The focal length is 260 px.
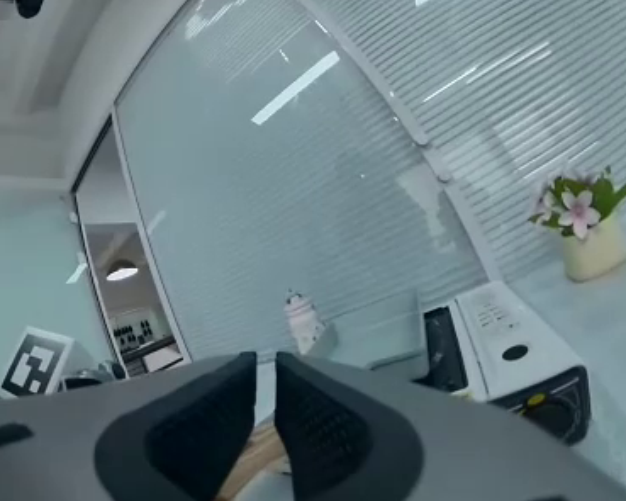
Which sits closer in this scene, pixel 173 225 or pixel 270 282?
pixel 270 282

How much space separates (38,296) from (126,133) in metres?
1.26

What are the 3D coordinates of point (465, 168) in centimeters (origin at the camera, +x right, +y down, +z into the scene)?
(36.1, -18.1, 55.6)

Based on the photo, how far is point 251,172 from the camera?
0.78m

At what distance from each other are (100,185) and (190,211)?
4.913 ft

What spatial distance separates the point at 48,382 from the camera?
113 millimetres

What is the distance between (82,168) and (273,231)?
1751 millimetres

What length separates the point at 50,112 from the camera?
146.2 centimetres

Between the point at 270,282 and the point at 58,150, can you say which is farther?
the point at 58,150

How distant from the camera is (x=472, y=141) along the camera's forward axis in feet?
1.78

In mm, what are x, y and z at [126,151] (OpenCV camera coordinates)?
(-967, -517, 1061)

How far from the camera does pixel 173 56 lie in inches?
34.41

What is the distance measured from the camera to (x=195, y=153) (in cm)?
86.6

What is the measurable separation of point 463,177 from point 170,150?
3.441 feet

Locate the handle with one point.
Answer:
[248, 455]

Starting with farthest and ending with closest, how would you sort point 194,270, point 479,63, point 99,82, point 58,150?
point 58,150 > point 99,82 > point 194,270 > point 479,63

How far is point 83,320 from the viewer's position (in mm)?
1308

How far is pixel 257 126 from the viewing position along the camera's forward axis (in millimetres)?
755
